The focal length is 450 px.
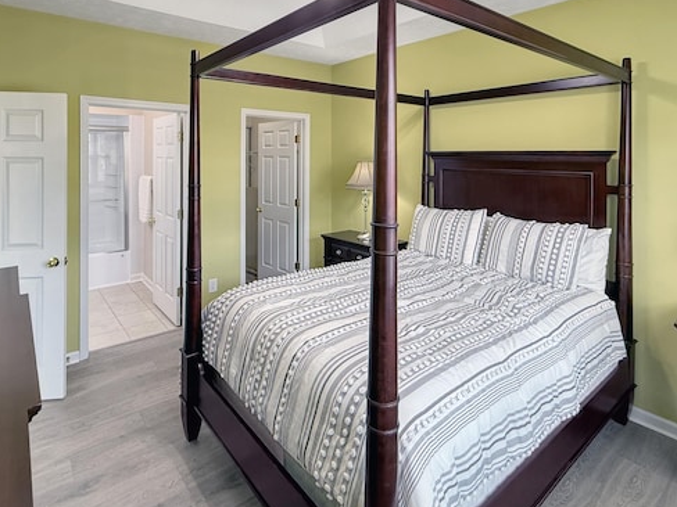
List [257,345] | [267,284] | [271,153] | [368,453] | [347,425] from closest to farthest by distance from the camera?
[368,453], [347,425], [257,345], [267,284], [271,153]

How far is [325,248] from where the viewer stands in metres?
4.44

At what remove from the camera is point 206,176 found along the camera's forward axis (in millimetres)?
4003

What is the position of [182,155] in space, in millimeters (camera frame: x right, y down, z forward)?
(-1364, -855, 3870)

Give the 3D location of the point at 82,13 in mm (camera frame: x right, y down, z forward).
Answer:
(-1783, -1676, 3028)

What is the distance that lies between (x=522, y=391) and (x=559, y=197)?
1713 millimetres

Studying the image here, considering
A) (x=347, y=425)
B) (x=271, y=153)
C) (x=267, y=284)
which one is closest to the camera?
(x=347, y=425)

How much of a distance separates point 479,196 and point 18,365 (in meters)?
2.97

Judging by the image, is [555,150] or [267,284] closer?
[267,284]

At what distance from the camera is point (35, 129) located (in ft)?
9.01

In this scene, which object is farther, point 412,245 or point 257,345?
point 412,245

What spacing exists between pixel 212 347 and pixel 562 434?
1.61 metres

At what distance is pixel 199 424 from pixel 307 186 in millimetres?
2844

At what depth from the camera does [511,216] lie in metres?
3.20

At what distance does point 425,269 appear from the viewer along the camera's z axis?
2.93 metres

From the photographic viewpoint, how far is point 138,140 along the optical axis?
538cm

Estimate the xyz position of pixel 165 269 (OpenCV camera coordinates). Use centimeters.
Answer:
(-172, 15, 444)

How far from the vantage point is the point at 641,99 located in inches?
104

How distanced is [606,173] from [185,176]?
3.17 m

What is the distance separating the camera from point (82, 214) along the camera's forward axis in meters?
3.33

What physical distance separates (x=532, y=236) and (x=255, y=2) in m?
2.70

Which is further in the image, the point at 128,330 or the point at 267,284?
the point at 128,330

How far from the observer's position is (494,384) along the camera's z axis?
159 centimetres
